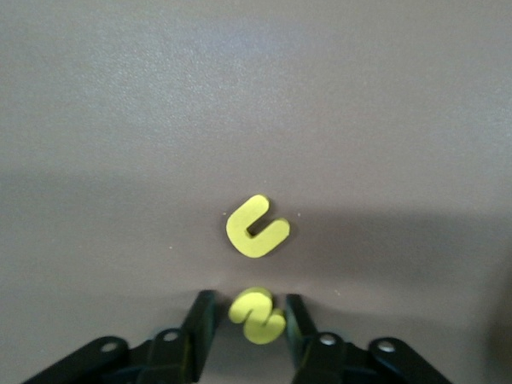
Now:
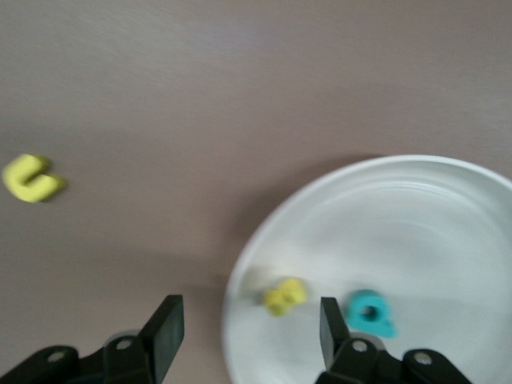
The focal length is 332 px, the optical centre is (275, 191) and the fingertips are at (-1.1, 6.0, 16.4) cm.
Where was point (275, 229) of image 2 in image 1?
out of view
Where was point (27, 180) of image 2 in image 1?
[256, 228]
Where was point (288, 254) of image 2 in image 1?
out of view
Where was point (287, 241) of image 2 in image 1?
out of view
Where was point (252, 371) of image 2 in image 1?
out of view
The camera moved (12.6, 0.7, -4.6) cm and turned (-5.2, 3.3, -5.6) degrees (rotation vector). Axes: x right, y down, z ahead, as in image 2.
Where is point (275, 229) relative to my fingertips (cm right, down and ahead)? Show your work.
In image 1: out of view, so can't triangulate
Estimated depth ≈ 17.7 cm
Right of the camera = (x - centre x) · depth / focal length = (275 - 275) · 17.7 / 332 = 0.0 cm
Down from the camera = (y - centre y) · depth / focal length = (229 - 191) · 17.7 / 332 = 2.0 cm
From the fingertips = (right, down, depth) - fingertips = (0.0, 2.0, 17.7) - (-1.1, 6.0, 16.4) = (1.1, -4.0, 1.3) cm
Between the fingers? no
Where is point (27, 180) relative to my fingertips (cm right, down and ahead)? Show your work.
In image 1: (256, 228)
Lens distortion: small
With the camera's turn undone = (256, 228) rotated by (5.2, -3.3, 5.6) degrees = (235, 195)
Parallax in x = 235 - 27 = 208 px
Pixels from centre = 235 - 275 = -40 px
Depth = (focal length · move right - pixels from centre · move ahead) / parallax = (332 · 12.6 - (-40) · (-4.6)) / 208 = (4183.2 - 184) / 208 = 3999.2 / 208 = 19.2 cm
Right of the camera ≈ -14.5 cm
Down from the camera ≈ -0.7 cm
From the fingertips = (right, down, depth) - fingertips = (-14.5, -0.7, 19.2) - (-1.1, 6.0, 16.4) = (-13.4, -6.7, 2.8) cm
Between the fingers? no
